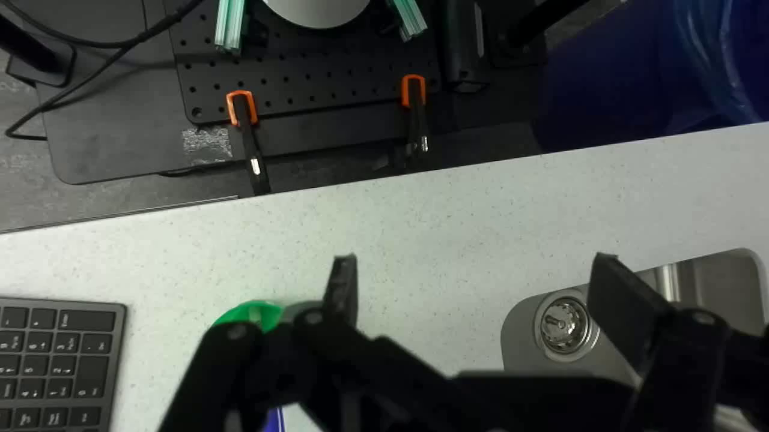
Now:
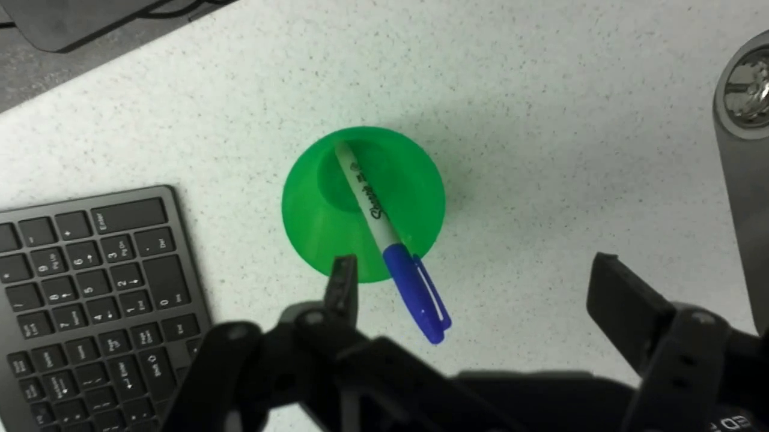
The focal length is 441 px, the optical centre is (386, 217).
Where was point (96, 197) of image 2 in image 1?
[67, 301]
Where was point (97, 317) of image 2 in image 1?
[24, 393]
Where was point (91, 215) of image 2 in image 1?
[59, 314]
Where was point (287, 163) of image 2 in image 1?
[213, 308]
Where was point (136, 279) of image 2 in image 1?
[68, 369]
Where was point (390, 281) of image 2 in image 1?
hidden
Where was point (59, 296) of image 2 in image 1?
[4, 370]
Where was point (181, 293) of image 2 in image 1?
[98, 388]
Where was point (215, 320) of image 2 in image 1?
[114, 415]
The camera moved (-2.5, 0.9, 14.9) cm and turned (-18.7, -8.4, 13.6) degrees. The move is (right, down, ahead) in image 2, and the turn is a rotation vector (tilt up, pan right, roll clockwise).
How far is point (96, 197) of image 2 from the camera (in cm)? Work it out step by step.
In image 1: (67, 301)
Lens distortion: small
Corrected for the turn = (67, 301) rotated by (18.7, 8.4, -13.6) degrees = (173, 213)
Shift in x = 173 - 96 = 77 px
Pixels from centre = 173 - 386 = -213 px
Depth = (focal length · move right - pixels from centre · move ahead) / shift = (441 · (-2.5) - (-213) · 14.9) / 77 = (-1102.5 - (-3173.7)) / 77 = 2071.2 / 77 = 26.9 cm
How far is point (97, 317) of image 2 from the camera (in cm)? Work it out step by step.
In image 1: (24, 393)
Lens distortion: small
Corrected for the turn = (24, 393) rotated by (18.7, 8.4, -13.6) degrees = (172, 291)
Shift in x = 172 - 97 = 75 px
Pixels from centre = 172 - 386 = -214 px
Depth = (focal length · move right - pixels from centre · move ahead) / shift = (441 · (-2.5) - (-214) · 14.9) / 75 = (-1102.5 - (-3188.6)) / 75 = 2086.1 / 75 = 27.8 cm
